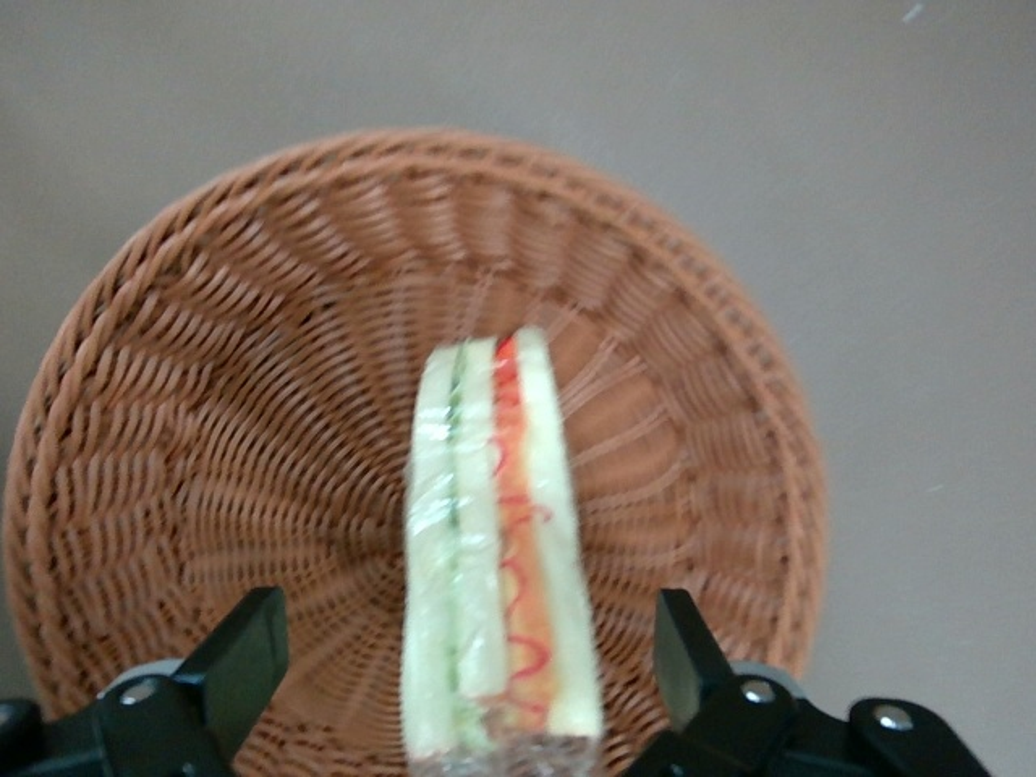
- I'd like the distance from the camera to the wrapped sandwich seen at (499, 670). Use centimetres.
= 15.3
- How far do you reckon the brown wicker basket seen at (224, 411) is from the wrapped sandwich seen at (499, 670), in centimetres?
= 17.0
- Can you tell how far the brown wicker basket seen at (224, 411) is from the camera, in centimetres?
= 25.9
